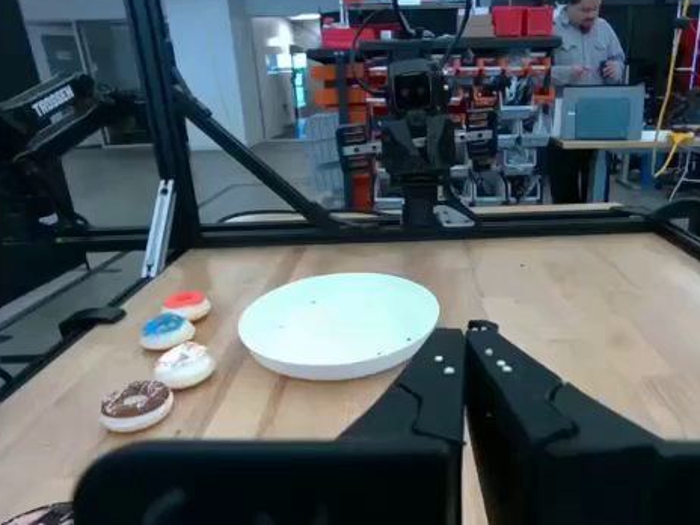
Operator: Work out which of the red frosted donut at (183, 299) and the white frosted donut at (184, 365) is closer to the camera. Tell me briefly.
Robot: The white frosted donut, I think.
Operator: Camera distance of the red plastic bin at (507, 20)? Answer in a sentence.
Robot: The red plastic bin at (507, 20) sits about 233.9 centimetres away.
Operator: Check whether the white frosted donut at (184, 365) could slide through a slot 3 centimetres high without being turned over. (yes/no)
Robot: yes
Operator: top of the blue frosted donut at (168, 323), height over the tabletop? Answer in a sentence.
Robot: Its top is 1.7 centimetres up.
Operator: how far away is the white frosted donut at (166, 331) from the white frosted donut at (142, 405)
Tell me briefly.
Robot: Close to 12.4 centimetres.
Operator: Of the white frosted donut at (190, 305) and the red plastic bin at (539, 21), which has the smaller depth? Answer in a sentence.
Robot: The white frosted donut is the nearer one.
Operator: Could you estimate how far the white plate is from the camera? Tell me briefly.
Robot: About 48.1 centimetres.
